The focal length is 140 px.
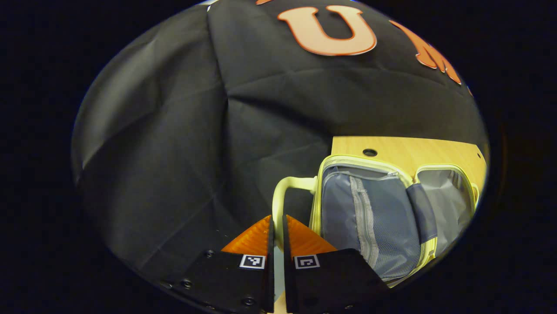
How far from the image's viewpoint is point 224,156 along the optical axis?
0.633 m

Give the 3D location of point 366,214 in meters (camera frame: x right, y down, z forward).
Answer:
(0.178, 0.124, 0.217)

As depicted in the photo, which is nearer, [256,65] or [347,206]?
[347,206]

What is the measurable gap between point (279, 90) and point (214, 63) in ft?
1.088

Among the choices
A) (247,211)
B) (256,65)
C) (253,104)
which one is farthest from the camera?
(247,211)

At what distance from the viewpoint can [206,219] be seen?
1.794ft

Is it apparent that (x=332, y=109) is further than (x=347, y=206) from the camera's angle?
Yes

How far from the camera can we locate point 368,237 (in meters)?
0.177

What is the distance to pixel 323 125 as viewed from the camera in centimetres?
55.7

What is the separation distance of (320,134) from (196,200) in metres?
0.639

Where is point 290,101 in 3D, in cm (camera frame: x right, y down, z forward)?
(5.0, -26.3, 51.0)

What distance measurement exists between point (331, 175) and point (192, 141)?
1.665ft

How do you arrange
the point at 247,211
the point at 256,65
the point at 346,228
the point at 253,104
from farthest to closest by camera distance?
1. the point at 247,211
2. the point at 253,104
3. the point at 256,65
4. the point at 346,228

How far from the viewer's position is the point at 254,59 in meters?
0.398

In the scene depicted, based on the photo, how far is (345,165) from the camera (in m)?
0.299

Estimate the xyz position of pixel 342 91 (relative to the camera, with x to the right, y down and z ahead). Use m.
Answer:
(0.241, -0.288, 0.422)

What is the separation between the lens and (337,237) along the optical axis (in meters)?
0.200

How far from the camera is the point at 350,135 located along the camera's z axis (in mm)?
563

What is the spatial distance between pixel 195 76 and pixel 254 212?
2.897ft

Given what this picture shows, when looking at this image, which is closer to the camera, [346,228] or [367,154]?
[346,228]

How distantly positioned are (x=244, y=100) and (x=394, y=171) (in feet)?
2.010

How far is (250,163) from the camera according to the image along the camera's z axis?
0.714 meters

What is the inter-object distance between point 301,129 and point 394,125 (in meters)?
0.435
